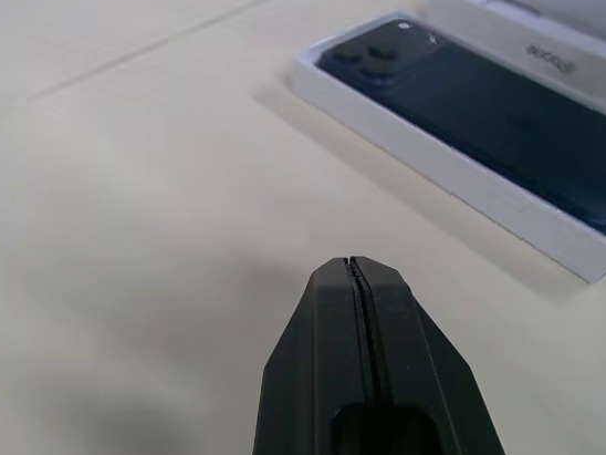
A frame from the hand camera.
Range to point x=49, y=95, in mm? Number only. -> 204
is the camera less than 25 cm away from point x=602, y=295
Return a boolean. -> True
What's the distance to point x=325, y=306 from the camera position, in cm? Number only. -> 7.1
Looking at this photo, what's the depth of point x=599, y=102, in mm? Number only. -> 231
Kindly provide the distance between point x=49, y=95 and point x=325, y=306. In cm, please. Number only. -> 19.5
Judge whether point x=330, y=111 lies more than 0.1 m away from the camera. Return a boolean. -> True
